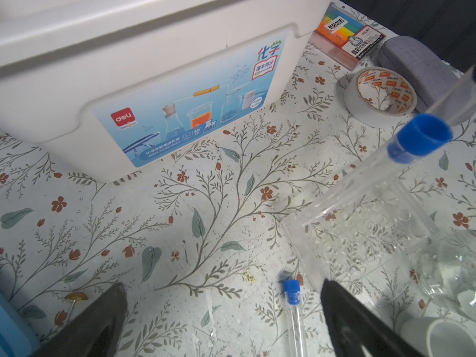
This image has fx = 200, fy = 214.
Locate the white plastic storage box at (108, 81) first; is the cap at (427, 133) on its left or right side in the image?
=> Right
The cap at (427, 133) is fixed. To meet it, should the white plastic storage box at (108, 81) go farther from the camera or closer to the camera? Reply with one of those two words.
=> Closer
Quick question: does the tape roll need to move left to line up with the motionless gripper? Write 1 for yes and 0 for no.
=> 1
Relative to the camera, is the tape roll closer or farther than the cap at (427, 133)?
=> Farther
